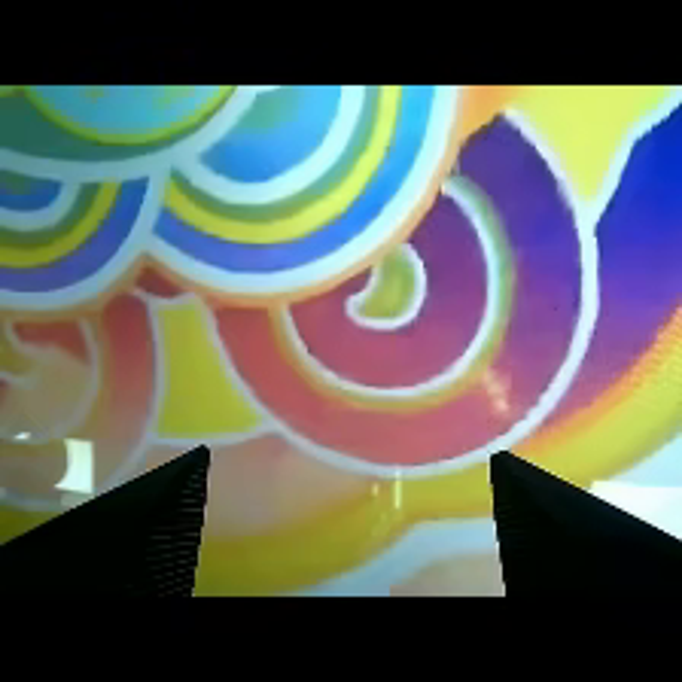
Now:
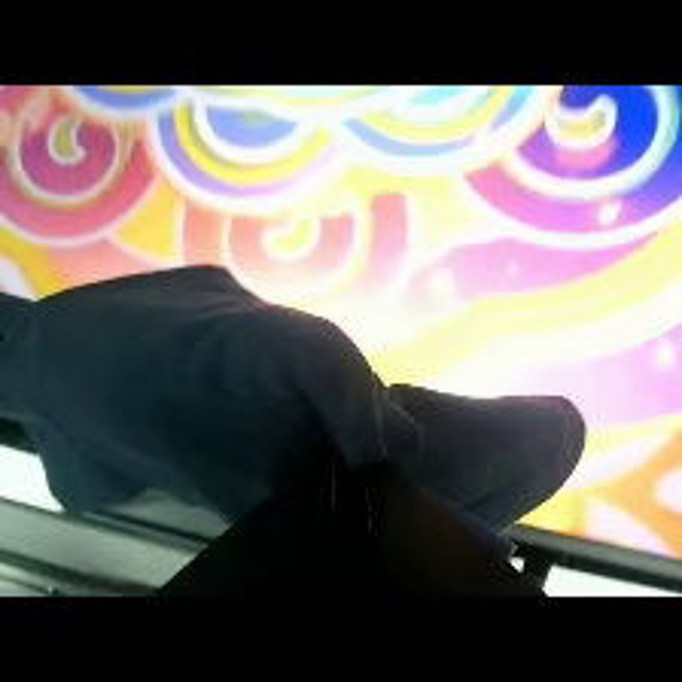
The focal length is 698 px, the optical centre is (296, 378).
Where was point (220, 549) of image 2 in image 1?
on the gripper
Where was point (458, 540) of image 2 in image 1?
on the gripper
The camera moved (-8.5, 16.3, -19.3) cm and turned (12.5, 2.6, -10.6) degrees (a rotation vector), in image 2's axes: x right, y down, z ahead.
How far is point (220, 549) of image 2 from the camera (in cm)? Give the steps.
Same point in image 1: it moves with the camera, so can't triangulate
Estimated depth ≈ 10.8 cm
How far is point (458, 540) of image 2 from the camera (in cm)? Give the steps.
Same point in image 1: it moves with the camera, so can't triangulate
Estimated depth ≈ 11.2 cm
